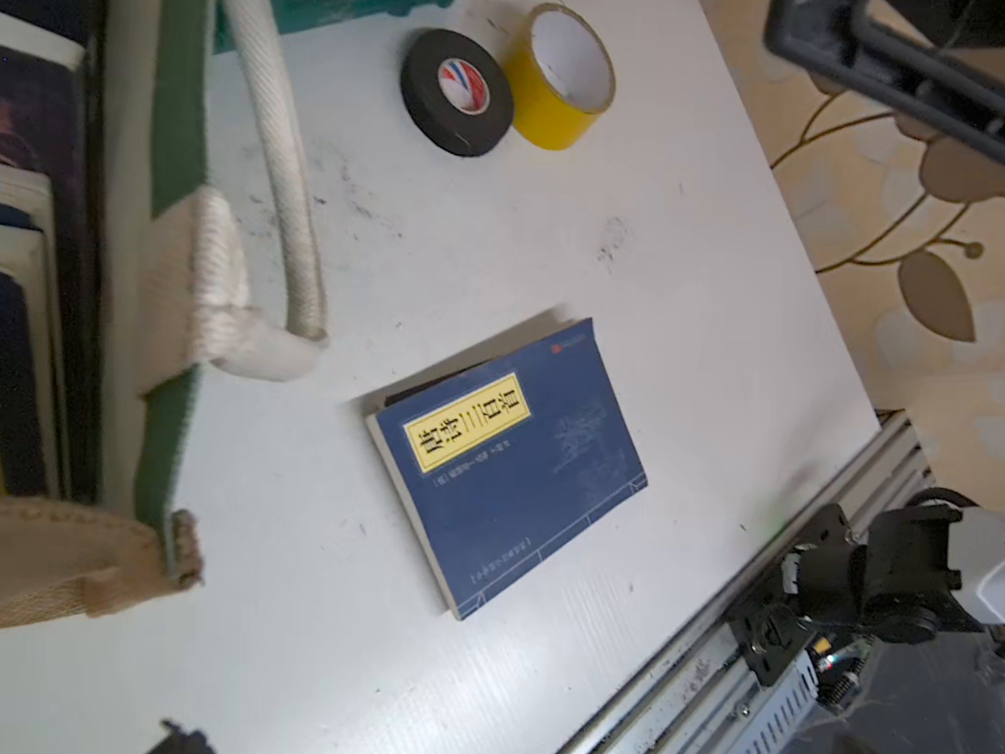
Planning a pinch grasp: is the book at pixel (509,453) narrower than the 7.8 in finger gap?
yes
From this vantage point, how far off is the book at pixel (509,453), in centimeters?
40.1 cm
